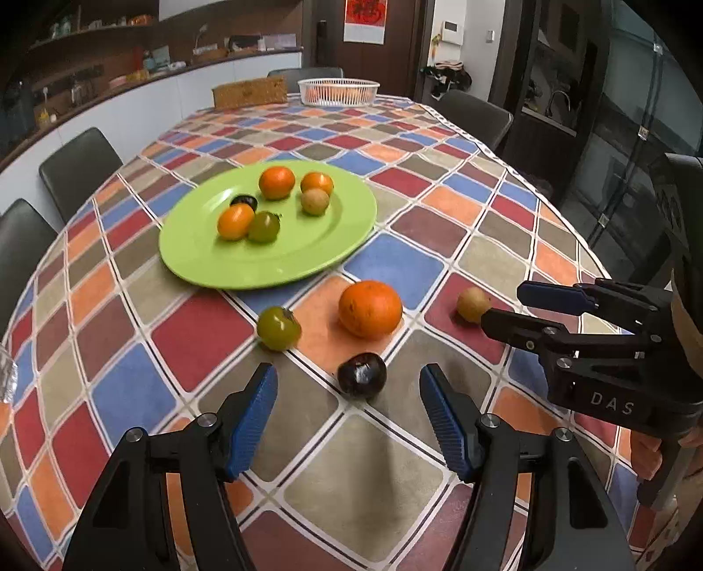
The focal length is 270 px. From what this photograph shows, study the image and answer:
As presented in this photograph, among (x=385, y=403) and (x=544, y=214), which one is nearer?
(x=385, y=403)

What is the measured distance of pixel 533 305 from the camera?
0.16m

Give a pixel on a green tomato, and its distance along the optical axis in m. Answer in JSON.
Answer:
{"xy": [278, 328], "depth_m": 0.158}

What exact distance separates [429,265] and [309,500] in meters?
0.20

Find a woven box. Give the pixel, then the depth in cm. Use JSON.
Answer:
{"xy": [249, 92], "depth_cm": 65.7}

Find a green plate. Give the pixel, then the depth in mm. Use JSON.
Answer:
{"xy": [281, 268], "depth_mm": 196}

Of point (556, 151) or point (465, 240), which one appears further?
point (556, 151)

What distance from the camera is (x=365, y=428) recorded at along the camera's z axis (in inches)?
5.65

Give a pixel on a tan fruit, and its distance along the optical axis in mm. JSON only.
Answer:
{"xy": [473, 304], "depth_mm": 180}

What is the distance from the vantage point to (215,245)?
0.23 metres

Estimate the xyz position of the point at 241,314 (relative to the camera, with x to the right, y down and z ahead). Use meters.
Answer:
(-0.078, 0.012, 0.188)

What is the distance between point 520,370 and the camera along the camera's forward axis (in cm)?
16.9

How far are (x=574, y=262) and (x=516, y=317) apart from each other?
0.26 metres

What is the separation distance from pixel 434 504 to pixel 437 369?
8.6 cm

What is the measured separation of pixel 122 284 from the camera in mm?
199

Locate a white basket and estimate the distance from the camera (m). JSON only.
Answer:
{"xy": [338, 91], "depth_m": 0.631}

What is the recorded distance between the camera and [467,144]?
0.50 m

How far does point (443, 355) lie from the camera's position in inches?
6.94

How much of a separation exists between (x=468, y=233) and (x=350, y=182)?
0.467 ft

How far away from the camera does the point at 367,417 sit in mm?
148

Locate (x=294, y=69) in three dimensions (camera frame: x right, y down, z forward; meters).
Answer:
(-0.251, -1.063, 0.899)

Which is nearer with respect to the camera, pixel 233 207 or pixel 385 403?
pixel 385 403

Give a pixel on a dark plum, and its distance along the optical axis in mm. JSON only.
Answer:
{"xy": [361, 376], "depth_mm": 143}
